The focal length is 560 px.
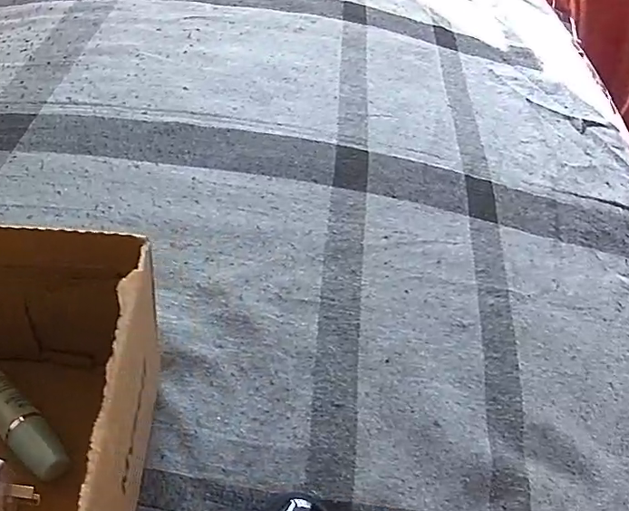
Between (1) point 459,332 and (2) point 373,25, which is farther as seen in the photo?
(2) point 373,25

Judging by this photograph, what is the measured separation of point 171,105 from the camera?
48.5 centimetres

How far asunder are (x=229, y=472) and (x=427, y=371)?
0.467ft

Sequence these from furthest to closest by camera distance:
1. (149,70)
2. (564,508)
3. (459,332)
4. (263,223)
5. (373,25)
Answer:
(373,25) > (149,70) > (263,223) > (459,332) > (564,508)

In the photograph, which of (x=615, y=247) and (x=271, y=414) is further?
(x=615, y=247)

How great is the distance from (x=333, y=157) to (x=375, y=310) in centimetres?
15.3

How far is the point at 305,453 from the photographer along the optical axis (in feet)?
0.982

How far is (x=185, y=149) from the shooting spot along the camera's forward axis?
0.448 meters

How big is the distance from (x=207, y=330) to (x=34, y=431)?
0.409ft

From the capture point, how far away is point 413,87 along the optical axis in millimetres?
570

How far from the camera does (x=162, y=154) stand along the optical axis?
0.441 m

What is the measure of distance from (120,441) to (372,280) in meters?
0.227

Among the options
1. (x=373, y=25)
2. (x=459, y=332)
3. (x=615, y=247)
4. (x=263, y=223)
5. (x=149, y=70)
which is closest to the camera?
(x=459, y=332)

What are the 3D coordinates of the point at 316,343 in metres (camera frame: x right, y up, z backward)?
(0.002, -0.055, -0.348)

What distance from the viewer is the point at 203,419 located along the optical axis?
301mm

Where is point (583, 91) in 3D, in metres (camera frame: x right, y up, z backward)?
(0.354, 0.224, -0.645)

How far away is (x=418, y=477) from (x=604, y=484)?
140 millimetres

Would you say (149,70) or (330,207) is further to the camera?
(149,70)

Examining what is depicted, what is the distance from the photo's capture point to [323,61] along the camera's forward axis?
0.572 meters

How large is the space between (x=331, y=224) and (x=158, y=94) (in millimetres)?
213

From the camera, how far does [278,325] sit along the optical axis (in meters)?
0.352

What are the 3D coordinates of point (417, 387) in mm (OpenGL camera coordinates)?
(66, -79, -340)

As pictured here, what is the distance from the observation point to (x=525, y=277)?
42.4 centimetres
